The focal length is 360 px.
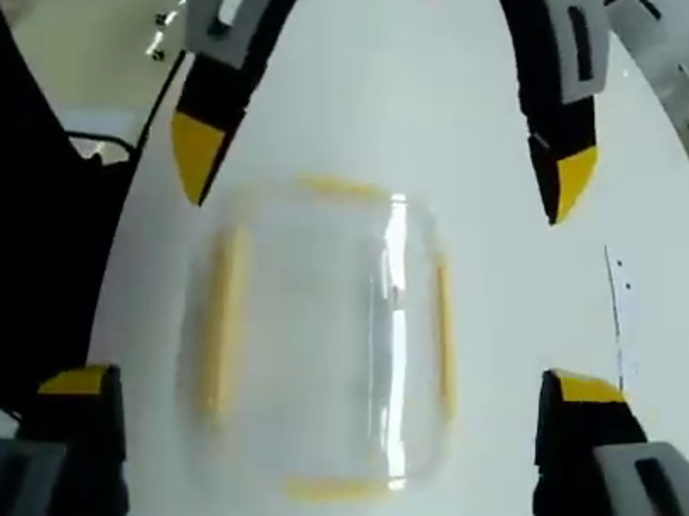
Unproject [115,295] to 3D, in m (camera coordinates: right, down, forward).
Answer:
(-0.191, 0.037, 0.255)

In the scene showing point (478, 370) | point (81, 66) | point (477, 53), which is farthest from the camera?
point (81, 66)

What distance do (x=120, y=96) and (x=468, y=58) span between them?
4.543 feet

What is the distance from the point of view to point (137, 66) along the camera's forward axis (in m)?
1.232

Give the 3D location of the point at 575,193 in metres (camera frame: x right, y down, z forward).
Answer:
(0.103, -0.026, 0.133)

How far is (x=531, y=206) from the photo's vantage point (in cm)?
38.3

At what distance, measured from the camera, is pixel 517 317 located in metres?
0.328

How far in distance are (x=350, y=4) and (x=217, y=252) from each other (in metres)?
0.449

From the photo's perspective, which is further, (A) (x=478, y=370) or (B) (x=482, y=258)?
(B) (x=482, y=258)

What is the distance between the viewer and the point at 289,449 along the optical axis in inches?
9.75

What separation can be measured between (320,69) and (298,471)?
423mm

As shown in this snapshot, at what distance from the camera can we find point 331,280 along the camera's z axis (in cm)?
30.2

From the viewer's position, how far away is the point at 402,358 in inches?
11.48

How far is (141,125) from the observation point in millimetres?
515

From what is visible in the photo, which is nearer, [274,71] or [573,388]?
[573,388]

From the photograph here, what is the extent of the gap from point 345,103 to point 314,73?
5.9 centimetres

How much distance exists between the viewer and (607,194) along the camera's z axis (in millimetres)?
434

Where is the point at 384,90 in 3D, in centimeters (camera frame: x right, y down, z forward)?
(5.0, -20.3, 39.7)

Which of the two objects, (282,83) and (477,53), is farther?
(477,53)

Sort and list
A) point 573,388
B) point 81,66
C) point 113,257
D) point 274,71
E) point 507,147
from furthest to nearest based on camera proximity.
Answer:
point 81,66 > point 507,147 > point 274,71 > point 113,257 > point 573,388

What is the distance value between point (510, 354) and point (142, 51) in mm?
1802

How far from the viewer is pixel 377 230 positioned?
12.91 inches

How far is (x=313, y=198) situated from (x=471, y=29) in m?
0.472
